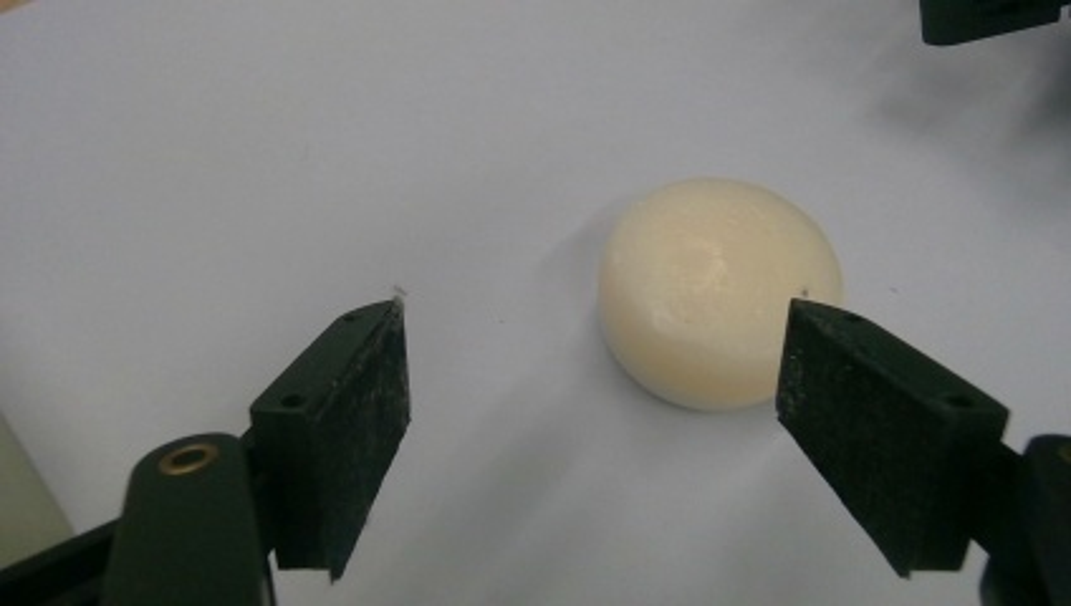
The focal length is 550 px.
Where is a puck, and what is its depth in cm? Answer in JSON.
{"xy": [718, 284], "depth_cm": 14.4}
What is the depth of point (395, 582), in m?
0.140
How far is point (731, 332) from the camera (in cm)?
13.9
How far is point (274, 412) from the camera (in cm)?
6.6
